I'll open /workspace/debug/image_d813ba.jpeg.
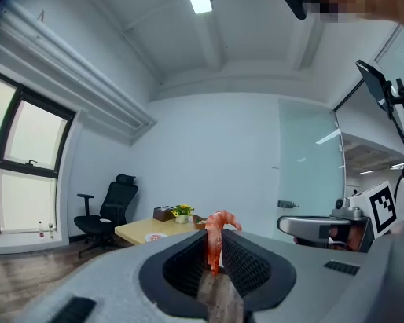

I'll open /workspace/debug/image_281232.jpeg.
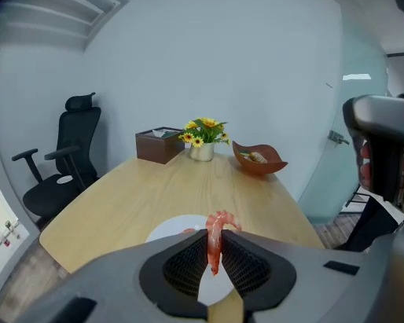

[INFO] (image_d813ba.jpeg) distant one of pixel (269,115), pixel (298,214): Pixel (269,115).
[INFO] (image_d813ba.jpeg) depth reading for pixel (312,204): 95 centimeters.
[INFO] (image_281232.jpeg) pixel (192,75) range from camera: 75 centimeters.
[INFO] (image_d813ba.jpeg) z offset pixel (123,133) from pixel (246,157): 56 centimeters.
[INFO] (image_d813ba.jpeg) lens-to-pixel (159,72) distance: 225 centimeters.
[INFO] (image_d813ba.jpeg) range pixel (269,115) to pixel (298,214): 127 centimeters.
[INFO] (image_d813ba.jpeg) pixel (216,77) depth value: 196 centimeters.
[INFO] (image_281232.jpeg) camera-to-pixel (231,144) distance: 89 centimeters.
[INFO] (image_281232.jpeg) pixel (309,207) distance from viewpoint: 94 centimeters.
